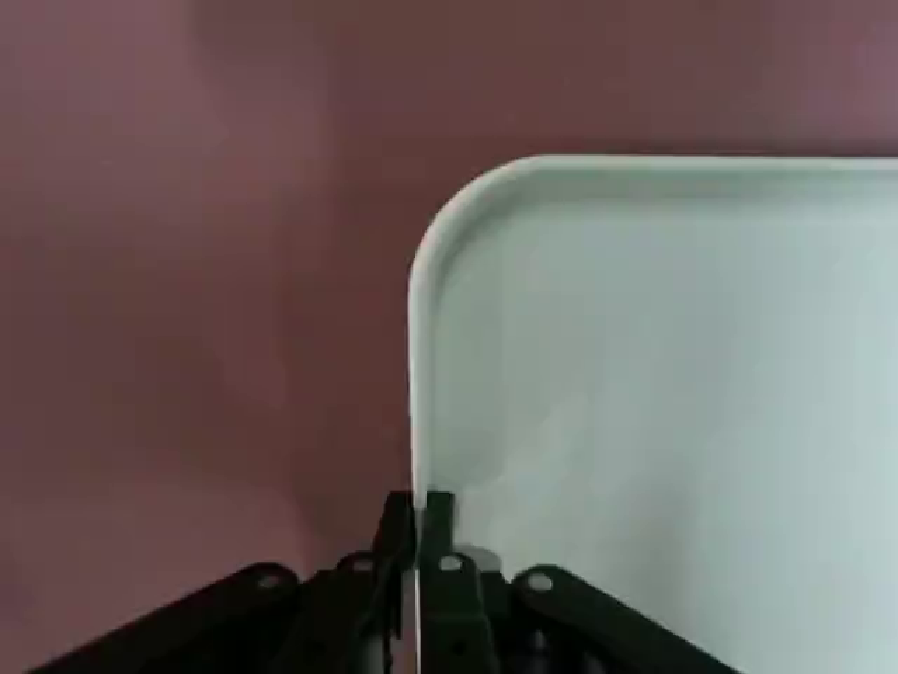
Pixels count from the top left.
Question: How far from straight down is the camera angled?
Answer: 23°

